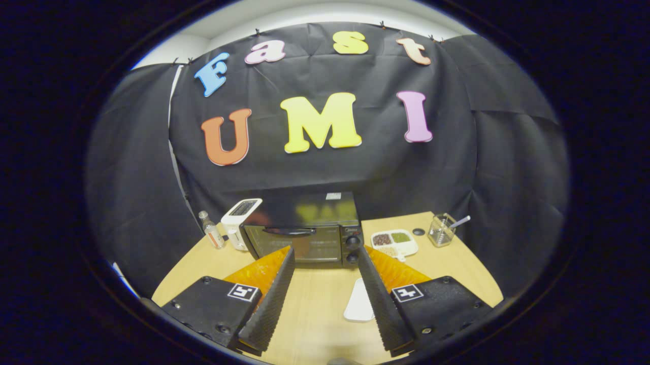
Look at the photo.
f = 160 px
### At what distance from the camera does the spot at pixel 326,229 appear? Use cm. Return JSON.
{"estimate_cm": 37.7}

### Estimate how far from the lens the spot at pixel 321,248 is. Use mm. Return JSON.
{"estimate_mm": 400}

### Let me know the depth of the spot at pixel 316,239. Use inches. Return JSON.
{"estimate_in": 15.4}

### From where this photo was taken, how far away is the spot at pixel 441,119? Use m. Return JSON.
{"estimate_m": 0.636}

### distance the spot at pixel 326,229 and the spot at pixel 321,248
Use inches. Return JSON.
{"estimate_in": 2.9}

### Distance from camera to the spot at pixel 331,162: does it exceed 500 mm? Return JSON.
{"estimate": true}

